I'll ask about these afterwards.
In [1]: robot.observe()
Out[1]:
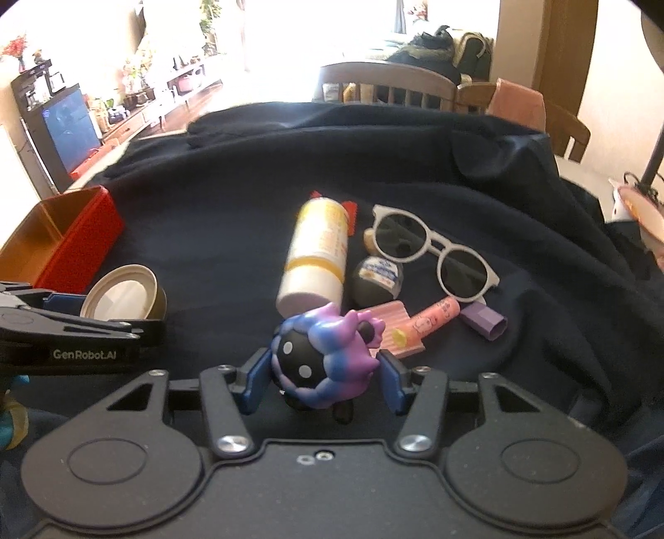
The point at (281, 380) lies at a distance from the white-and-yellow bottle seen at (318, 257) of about 11.0 cm.
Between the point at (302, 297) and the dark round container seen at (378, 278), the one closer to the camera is the point at (302, 297).
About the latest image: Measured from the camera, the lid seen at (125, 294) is 20.1 cm away.
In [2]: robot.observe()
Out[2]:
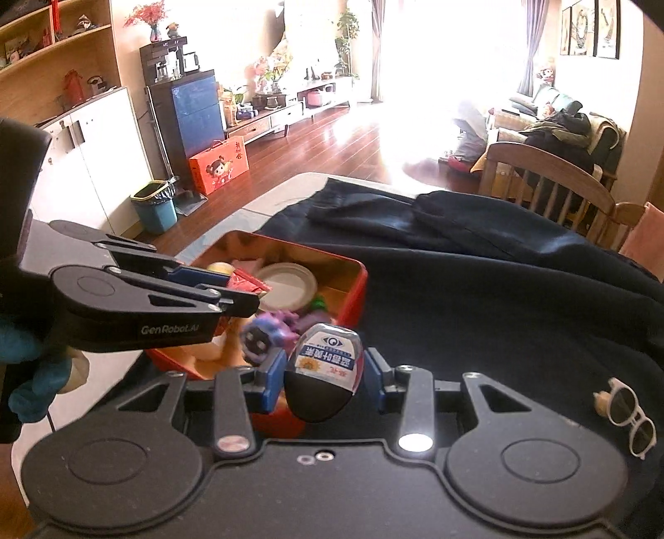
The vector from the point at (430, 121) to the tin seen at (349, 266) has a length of 352.8 cm.
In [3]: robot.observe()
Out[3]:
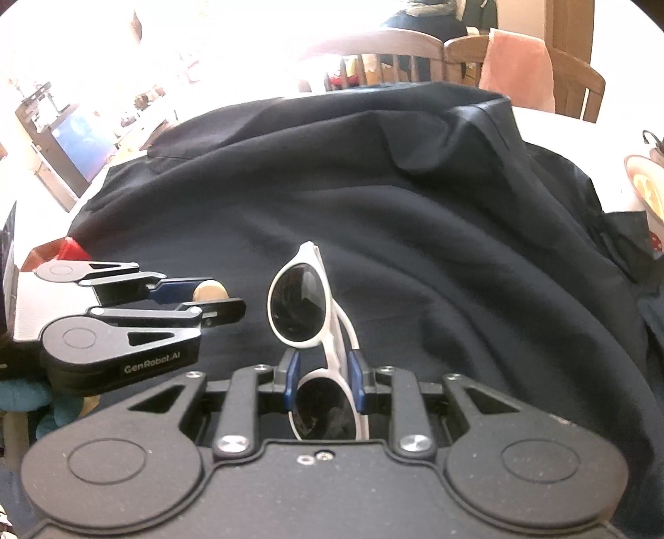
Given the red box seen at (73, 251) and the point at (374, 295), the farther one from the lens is the red box seen at (73, 251).
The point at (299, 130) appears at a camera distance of 26.4 cm.
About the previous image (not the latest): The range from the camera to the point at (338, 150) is 267.7 cm.
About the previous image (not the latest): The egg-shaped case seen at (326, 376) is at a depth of 13.4 cm.
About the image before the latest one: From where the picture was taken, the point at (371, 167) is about 240.8 cm away.
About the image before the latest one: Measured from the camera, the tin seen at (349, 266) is 32.5 cm away.
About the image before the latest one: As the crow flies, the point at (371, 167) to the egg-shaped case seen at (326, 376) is 251.5 cm.
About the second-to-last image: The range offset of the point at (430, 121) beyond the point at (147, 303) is 296.2 cm.
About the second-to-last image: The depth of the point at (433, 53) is 321.7 cm.
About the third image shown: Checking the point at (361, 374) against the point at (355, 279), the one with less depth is the point at (361, 374).
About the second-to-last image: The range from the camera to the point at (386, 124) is 325.4 cm.
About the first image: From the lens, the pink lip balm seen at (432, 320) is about 21.2 cm away.
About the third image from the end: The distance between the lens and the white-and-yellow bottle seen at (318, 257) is 21.8 cm.
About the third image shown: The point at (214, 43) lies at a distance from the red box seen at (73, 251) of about 421.1 cm.
